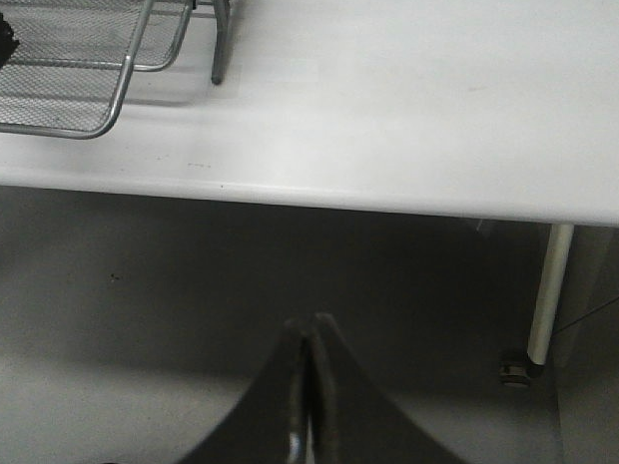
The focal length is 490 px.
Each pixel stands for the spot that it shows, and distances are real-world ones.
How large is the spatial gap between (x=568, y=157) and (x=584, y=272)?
0.493 meters

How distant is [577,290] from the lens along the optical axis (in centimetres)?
86.4

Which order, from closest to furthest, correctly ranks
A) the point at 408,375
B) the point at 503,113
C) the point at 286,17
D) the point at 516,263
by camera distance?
the point at 503,113 < the point at 286,17 < the point at 408,375 < the point at 516,263

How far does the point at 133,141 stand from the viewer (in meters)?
0.446

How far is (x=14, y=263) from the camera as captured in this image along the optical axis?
47.59 inches

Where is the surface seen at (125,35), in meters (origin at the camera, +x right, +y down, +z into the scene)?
(-0.184, -0.196, 0.488)

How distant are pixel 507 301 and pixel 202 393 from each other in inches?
27.83

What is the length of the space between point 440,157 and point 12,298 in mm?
1129

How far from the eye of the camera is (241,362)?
109.6cm

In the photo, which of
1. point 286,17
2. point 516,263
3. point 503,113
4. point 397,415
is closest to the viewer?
point 397,415

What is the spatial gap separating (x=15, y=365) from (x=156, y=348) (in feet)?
1.033

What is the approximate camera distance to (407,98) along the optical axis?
1.511 feet

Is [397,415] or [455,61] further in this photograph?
[455,61]

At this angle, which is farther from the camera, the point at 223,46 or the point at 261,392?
the point at 223,46

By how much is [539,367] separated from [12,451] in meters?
1.089

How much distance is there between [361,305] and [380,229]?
0.200 m

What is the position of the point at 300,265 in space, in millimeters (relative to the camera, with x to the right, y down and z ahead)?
(-23, 81, 1179)

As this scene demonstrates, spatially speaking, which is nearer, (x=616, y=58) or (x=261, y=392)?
(x=261, y=392)

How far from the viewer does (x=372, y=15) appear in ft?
1.659

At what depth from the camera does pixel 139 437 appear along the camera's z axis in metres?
1.038

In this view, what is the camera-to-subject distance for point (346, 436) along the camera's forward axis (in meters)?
0.067

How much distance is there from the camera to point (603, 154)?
0.431m

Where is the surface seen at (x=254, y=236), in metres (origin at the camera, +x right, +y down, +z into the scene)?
(-0.137, 0.012, 1.211)
